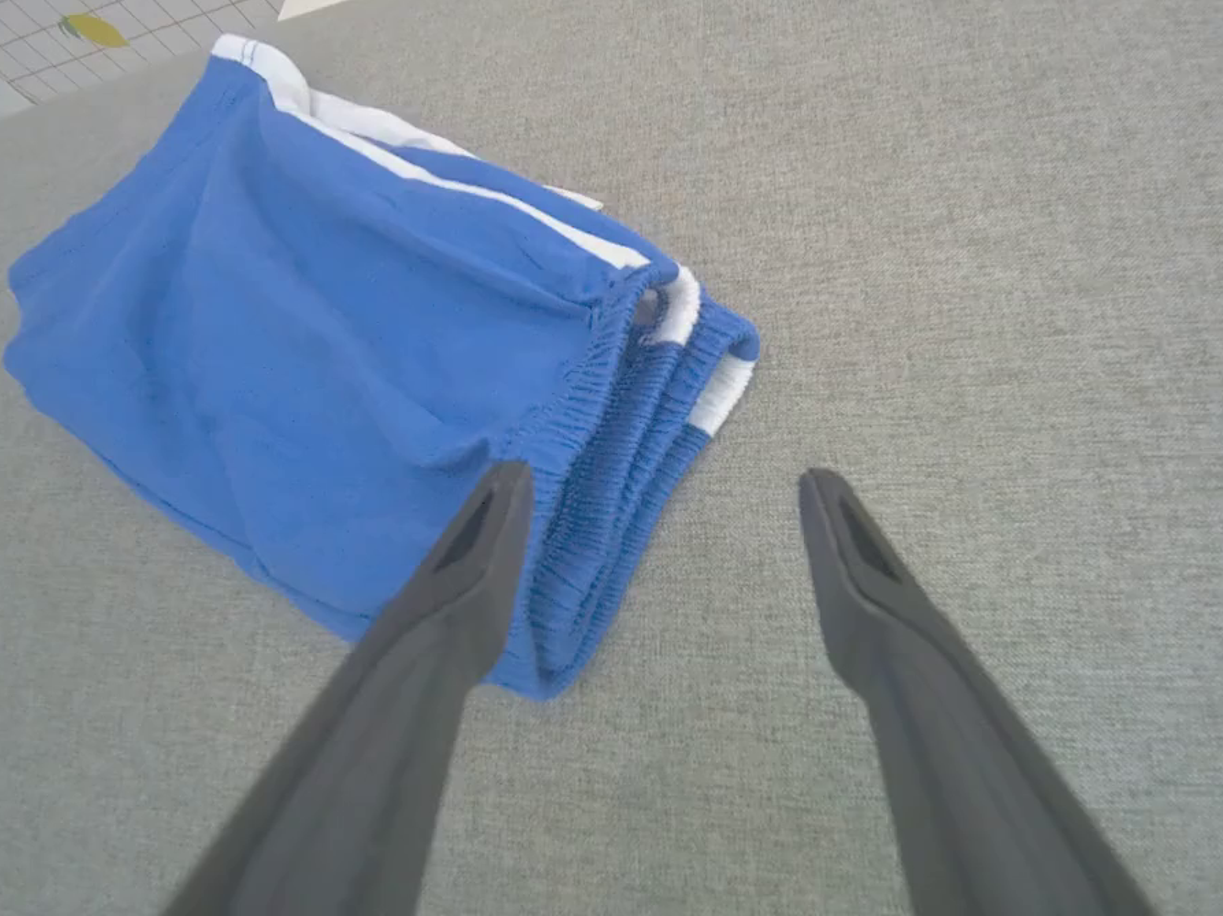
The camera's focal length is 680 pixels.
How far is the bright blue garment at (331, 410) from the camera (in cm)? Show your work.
Actual span ≈ 14.4 cm
Opposite edges: (239, 563), (483, 162)
Span in pixels = √((483 − 239)² + (563 − 162)²) = 469 px
Distance = focal length × actual span / span in pixels = 680 × 14.4 / 469 = 20.9 cm
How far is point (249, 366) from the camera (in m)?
0.208
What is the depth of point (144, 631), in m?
0.217
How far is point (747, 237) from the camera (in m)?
0.206
